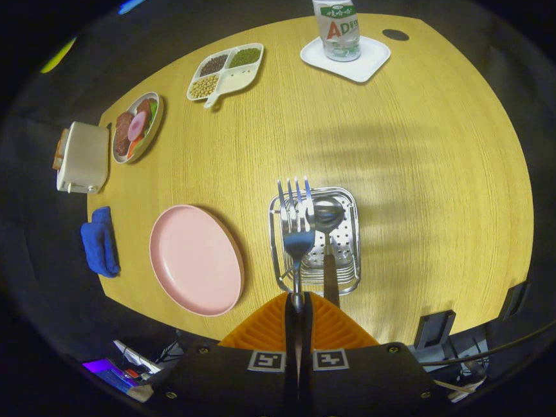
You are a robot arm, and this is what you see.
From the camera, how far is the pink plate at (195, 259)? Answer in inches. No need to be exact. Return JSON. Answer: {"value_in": 13}
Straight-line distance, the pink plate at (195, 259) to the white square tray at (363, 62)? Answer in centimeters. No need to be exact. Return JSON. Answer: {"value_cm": 47}
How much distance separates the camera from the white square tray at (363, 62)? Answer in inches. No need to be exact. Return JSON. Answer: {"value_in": 10}
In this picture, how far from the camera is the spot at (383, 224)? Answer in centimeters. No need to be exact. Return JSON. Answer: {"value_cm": 24}
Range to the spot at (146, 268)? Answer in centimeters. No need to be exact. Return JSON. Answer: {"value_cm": 37}
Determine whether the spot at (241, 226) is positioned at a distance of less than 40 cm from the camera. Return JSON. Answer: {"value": true}
